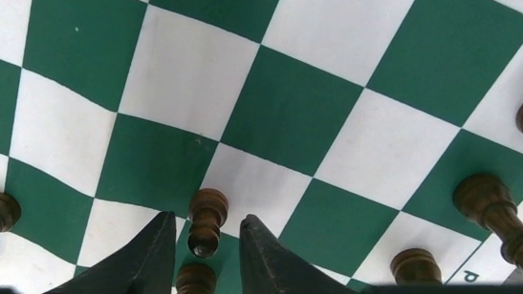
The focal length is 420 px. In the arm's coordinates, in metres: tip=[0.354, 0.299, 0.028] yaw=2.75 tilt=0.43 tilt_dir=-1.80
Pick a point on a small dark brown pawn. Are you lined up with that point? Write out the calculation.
Small dark brown pawn: at (207, 203)
Spot straight below the gripper: (204, 221)
Error right in the image ≈ 0.002 m
Error up in the image ≈ 0.004 m
Image right, in the arm's axes = (cos(yaw), sin(yaw)) = (cos(2.75), sin(2.75)) = (-0.924, 0.382)
Image up, in the arm's axes = (-sin(yaw), cos(yaw)) = (-0.382, -0.924)
Move = error right * image right + error up * image up = 0.002 * (-0.924, 0.382) + 0.004 * (-0.382, -0.924) = (-0.003, -0.003) m
Goal = tip + move = (0.354, 0.299) + (-0.003, -0.003) = (0.351, 0.296) m
Length of the move = sqrt((-0.003)^2 + (-0.003)^2) = 0.004 m
Lined up (within 0.02 m)? 0.004 < 0.02, so yes
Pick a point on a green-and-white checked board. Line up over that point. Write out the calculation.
Green-and-white checked board: at (112, 73)
Spot straight below the gripper: (204, 221)
Error right in the image ≈ -0.031 m
Error up in the image ≈ 0.051 m
Image right, in the arm's axes = (cos(yaw), sin(yaw)) = (cos(2.75), sin(2.75)) = (-0.924, 0.382)
Image up, in the arm's axes = (-sin(yaw), cos(yaw)) = (-0.382, -0.924)
Move = error right * image right + error up * image up = -0.031 * (-0.924, 0.382) + 0.051 * (-0.382, -0.924) = (0.009, -0.059) m
Goal = tip + move = (0.354, 0.299) + (0.009, -0.059) = (0.363, 0.240) m
Length of the move = sqrt(0.009^2 + (-0.059)^2) = 0.060 m
Already lined up (within 0.02 m)? 0.060 >= 0.02, so no
